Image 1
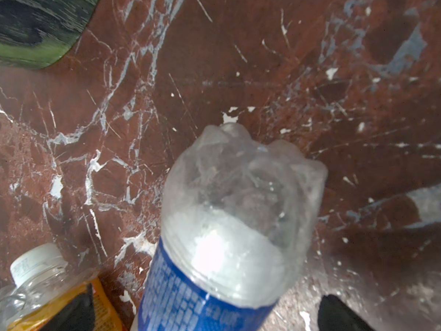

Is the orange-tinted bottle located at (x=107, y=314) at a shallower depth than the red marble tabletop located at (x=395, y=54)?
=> No.
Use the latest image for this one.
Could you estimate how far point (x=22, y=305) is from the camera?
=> About 15.2 cm.
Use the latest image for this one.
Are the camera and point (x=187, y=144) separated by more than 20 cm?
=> No.
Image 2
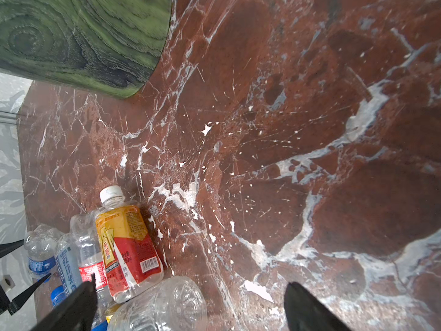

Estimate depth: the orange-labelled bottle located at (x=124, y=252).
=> About 22.3 cm.
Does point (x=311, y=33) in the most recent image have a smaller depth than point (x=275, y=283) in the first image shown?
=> No.
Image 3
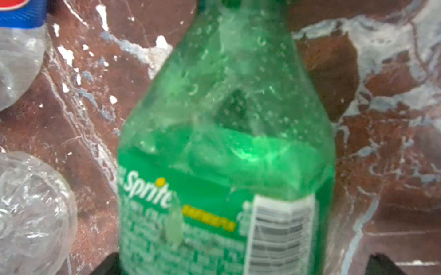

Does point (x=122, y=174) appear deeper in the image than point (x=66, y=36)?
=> No.
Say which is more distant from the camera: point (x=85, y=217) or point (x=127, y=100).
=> Point (x=85, y=217).
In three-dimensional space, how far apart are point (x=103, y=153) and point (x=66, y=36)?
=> About 5.4 cm.
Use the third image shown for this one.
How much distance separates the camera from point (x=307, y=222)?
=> About 7.1 cm.
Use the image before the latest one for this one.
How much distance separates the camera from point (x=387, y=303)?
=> About 15.7 cm.
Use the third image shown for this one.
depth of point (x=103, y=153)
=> About 15.3 cm.
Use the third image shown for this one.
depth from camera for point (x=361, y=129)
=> About 10.3 cm.
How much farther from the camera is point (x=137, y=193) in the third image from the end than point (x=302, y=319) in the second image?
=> 7.9 cm.
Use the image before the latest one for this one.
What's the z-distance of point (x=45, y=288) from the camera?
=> About 46.8 cm.
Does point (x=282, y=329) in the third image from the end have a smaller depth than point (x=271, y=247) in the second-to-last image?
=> Yes.
